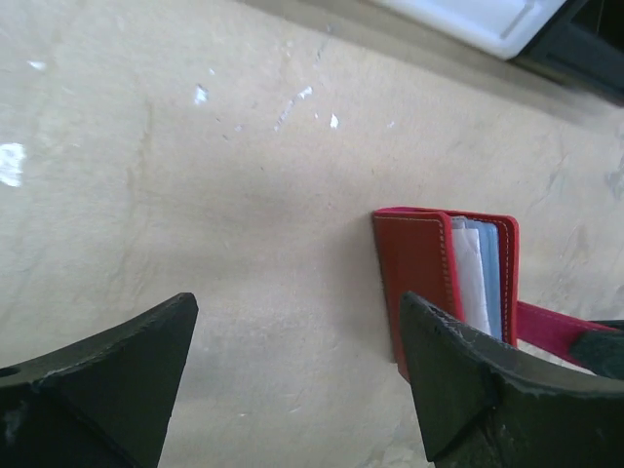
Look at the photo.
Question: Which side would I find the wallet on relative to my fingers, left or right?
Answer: Right.

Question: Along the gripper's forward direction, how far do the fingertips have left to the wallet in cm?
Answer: 4.7 cm.

